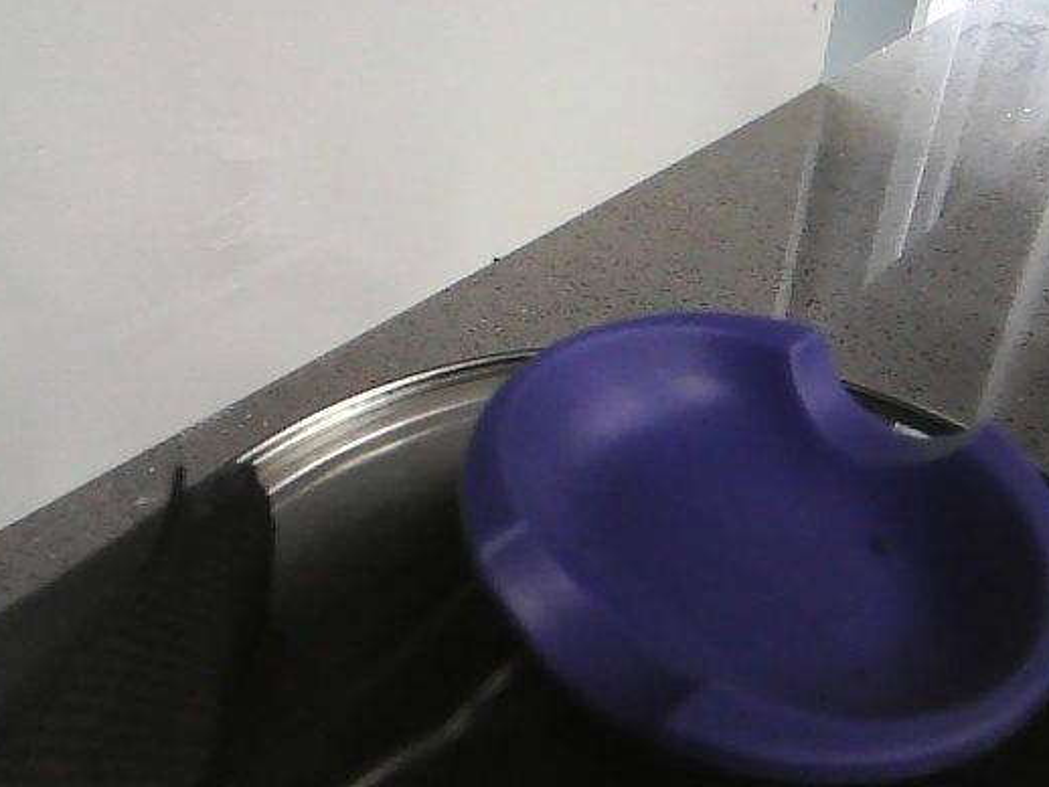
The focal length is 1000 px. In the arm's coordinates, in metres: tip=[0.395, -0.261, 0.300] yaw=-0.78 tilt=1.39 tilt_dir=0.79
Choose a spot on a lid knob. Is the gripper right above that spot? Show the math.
Lid knob: at (774, 545)
Going straight down, the gripper lands at: (619, 544)
Offset right in the picture ≈ 0.016 m
Offset up in the picture ≈ -0.008 m
Picture right, in the arm's axes = (cos(yaw), sin(yaw)) = (cos(-0.78), sin(-0.78)) = (0.711, -0.703)
Picture up, in the arm's axes = (-sin(yaw), cos(yaw)) = (0.703, 0.711)
Move = offset right * picture right + offset up * picture up = 0.016 * (0.711, -0.703) + (-0.008) * (0.703, 0.711) = (0.006, -0.017) m
New position = tip + move = (0.395, -0.261) + (0.006, -0.017) = (0.401, -0.278) m
Length of the move = sqrt(0.006^2 + (-0.017)^2) = 0.018 m
Lined up (within 0.02 m)? 0.018 < 0.02, so yes
